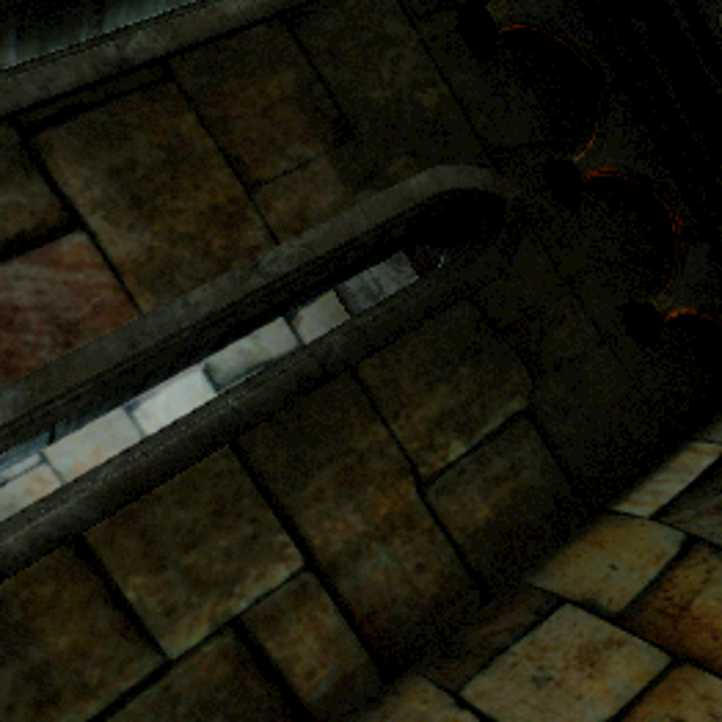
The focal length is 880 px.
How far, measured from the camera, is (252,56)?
276 centimetres

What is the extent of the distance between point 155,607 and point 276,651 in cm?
34

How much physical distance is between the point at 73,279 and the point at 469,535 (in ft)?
4.24

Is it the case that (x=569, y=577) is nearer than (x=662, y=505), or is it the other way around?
(x=569, y=577)

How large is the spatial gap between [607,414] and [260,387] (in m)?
1.18

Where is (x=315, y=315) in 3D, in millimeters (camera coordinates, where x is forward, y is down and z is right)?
(6558, -274, -307)

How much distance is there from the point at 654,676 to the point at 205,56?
209 cm

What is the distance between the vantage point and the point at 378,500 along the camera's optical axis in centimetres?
251

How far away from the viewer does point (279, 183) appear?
268cm

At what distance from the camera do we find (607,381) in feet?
9.62

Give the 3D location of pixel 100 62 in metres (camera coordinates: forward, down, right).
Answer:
(2.54, -0.74, -0.67)

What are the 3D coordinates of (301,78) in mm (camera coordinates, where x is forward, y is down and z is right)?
(2805, -793, -161)

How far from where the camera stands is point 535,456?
275 centimetres

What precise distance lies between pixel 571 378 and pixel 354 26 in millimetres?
1265

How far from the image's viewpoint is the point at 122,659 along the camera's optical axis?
2.14 meters

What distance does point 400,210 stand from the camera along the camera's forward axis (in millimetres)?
2764

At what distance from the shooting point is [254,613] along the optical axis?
229cm

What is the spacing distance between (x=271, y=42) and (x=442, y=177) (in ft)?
2.03

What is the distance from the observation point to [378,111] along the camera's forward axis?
2.88 m
